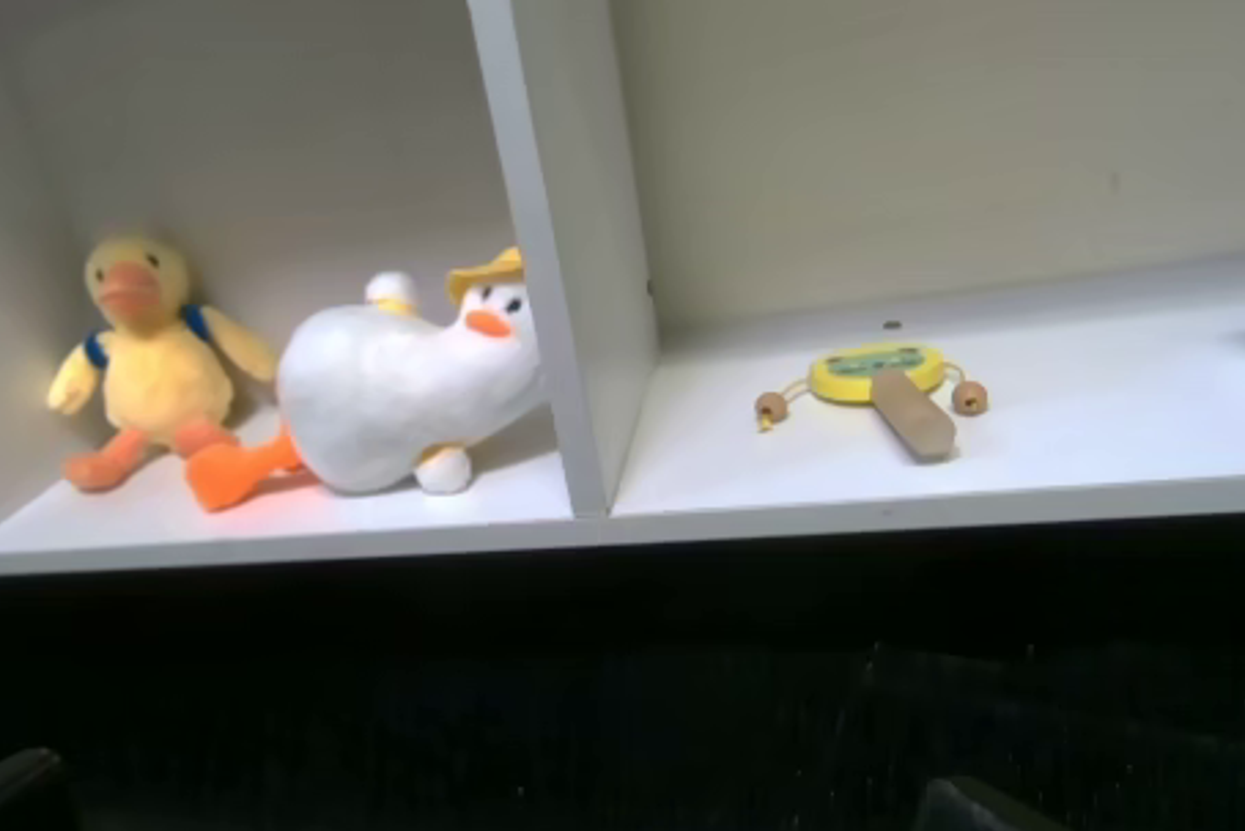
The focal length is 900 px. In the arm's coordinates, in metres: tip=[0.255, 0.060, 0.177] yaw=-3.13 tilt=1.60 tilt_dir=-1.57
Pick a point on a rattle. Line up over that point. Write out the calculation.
Rattle: pixel (884, 377)
Going straight down, the gripper lands: below the picture
Error right in the picture ~ 0.128 m
Error up in the picture ~ 0.259 m
Picture right, in the arm's axes = (cos(yaw), sin(yaw)) = (cos(-3.13), sin(-3.13)) = (-1.000, -0.012)
Picture up, in the arm's axes = (-sin(yaw), cos(yaw)) = (0.012, -1.000)
Move = error right * picture right + error up * picture up = 0.128 * (-1.000, -0.012) + 0.259 * (0.012, -1.000) = (-0.125, -0.261) m
New position = tip + move = (0.255, 0.060) + (-0.125, -0.261) = (0.130, -0.201) m
Length of the move = sqrt((-0.125)**2 + (-0.261)**2) = 0.289 m
Lined up to begin with (within 0.02 m)? 0.289 >= 0.02, so no
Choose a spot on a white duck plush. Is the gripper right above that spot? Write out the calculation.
White duck plush: pixel (404, 385)
Going straight down, the gripper lands: below the picture
Error right in the picture ~ -0.052 m
Error up in the picture ~ 0.251 m
Picture right, in the arm's axes = (cos(yaw), sin(yaw)) = (cos(-3.13), sin(-3.13)) = (-1.000, -0.012)
Picture up, in the arm's axes = (-sin(yaw), cos(yaw)) = (0.012, -1.000)
Move = error right * picture right + error up * picture up = -0.052 * (-1.000, -0.012) + 0.251 * (0.012, -1.000) = (0.055, -0.250) m
New position = tip + move = (0.255, 0.060) + (0.055, -0.250) = (0.310, -0.190) m
Length of the move = sqrt(0.055**2 + (-0.250)**2) = 0.256 m
Lined up (within 0.02 m)? 0.256 >= 0.02, so no
